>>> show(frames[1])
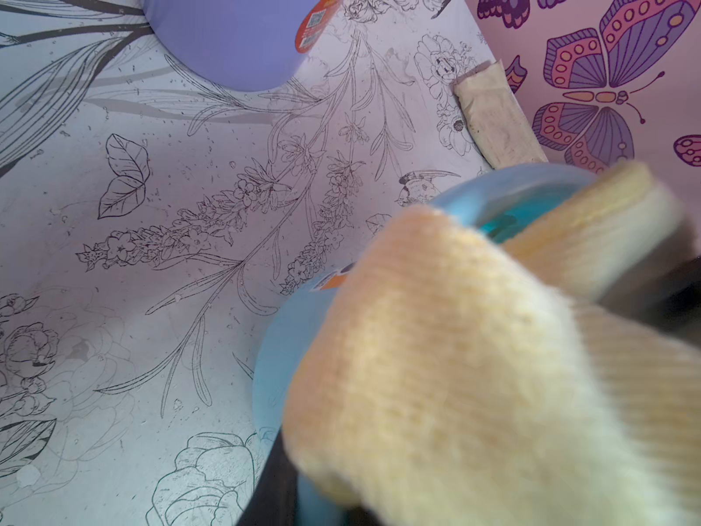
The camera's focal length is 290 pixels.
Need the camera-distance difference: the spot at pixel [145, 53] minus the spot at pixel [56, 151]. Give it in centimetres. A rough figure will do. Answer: 4 cm
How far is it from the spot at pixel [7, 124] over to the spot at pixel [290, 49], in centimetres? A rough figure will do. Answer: 21 cm
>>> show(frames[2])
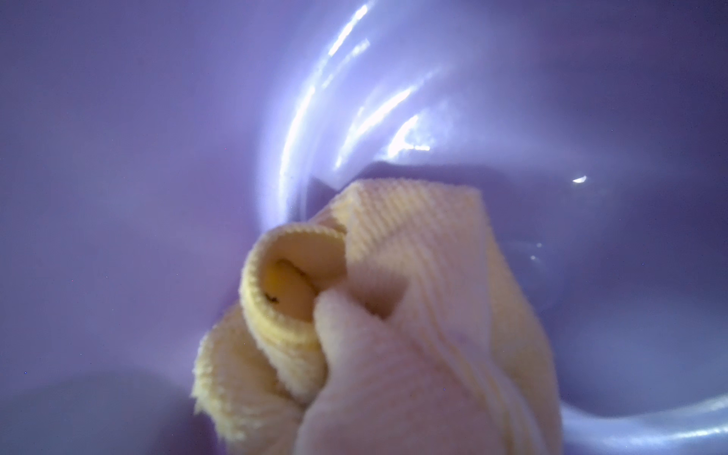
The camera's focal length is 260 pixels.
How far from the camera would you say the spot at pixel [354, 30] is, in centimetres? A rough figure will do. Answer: 7 cm
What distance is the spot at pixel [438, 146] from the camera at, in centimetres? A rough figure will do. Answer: 8 cm
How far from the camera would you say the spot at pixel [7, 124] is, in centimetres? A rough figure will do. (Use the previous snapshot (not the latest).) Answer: 18 cm
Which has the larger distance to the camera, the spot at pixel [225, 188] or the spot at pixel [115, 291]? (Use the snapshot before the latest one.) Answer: the spot at pixel [225, 188]
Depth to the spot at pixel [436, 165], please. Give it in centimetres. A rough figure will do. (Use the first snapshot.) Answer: 40 cm
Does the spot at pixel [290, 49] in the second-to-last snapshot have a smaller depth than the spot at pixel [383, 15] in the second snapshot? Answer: no
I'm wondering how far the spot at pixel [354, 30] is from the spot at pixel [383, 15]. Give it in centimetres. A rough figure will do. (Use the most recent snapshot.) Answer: 1 cm
